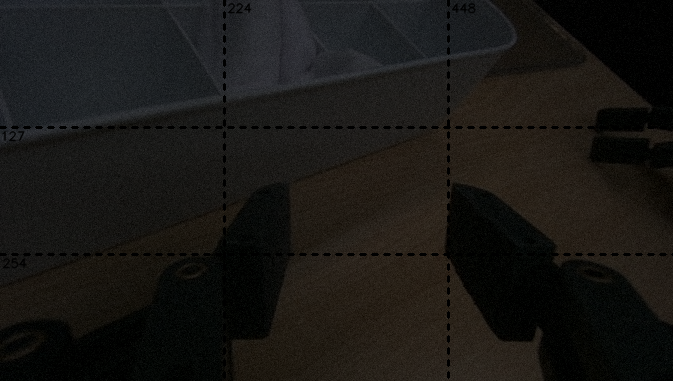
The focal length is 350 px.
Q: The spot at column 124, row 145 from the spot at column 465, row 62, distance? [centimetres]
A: Best guess: 20.1 centimeters.
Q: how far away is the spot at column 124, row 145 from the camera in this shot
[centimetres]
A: Around 13.4 centimeters.
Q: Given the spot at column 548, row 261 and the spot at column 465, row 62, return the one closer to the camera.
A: The spot at column 548, row 261 is in front.
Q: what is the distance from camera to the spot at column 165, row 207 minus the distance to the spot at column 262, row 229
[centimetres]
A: That's about 10.6 centimeters.
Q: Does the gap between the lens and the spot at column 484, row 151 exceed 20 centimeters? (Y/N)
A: Y.
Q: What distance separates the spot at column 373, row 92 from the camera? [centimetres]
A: Approximately 19.7 centimeters.
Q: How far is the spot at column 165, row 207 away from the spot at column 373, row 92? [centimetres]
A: Around 13.1 centimeters, point to point.
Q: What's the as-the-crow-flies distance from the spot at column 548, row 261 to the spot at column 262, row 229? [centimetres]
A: They're about 6.2 centimeters apart.
